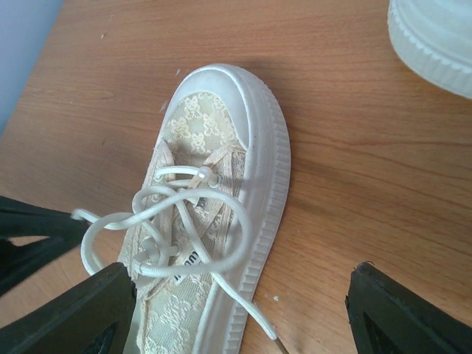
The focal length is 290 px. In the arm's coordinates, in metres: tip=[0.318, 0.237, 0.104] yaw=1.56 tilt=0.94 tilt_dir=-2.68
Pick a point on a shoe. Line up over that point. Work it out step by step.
Shoe: pixel (202, 228)
Spot straight below the gripper: (323, 281)
Error right in the picture ≈ -0.052 m
Error up in the picture ≈ 0.027 m
Picture right, in the arm's axes = (cos(yaw), sin(yaw)) = (cos(1.56), sin(1.56)) = (0.011, 1.000)
Picture up, in the arm's axes = (-sin(yaw), cos(yaw)) = (-1.000, 0.011)
Move = error right × picture right + error up × picture up = -0.052 × (0.011, 1.000) + 0.027 × (-1.000, 0.011) = (-0.028, -0.052) m
New position = tip + move = (0.318, 0.237) + (-0.028, -0.052) = (0.290, 0.185) m
Distance to move = √((-0.028)² + (-0.052)²) = 0.059 m
Lined up before the move (within 0.02 m)? 0.059 ≥ 0.02, so no
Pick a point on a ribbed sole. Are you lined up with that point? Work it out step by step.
Ribbed sole: pixel (443, 71)
Spot straight below the gripper: (323, 281)
Error right in the picture ≈ 0.078 m
Error up in the picture ≈ 0.100 m
Picture right, in the arm's axes = (cos(yaw), sin(yaw)) = (cos(1.56), sin(1.56)) = (0.011, 1.000)
Picture up, in the arm's axes = (-sin(yaw), cos(yaw)) = (-1.000, 0.011)
Move = error right × picture right + error up × picture up = 0.078 × (0.011, 1.000) + 0.100 × (-1.000, 0.011) = (-0.099, 0.079) m
New position = tip + move = (0.318, 0.237) + (-0.099, 0.079) = (0.219, 0.316) m
Distance to move = √((-0.099)² + 0.079²) = 0.127 m
Lined up (within 0.02 m)? 0.127 ≥ 0.02, so no
